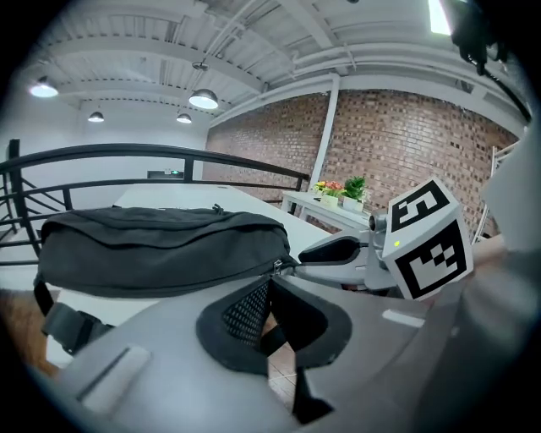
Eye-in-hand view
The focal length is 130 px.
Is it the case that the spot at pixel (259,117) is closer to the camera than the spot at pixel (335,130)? nope
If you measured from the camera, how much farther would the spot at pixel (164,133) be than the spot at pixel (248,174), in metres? approximately 0.8 meters
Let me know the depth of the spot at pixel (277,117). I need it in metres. approximately 2.2 meters
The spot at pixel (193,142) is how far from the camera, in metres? approximately 4.8 meters
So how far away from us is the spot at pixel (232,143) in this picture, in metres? approximately 3.5 meters
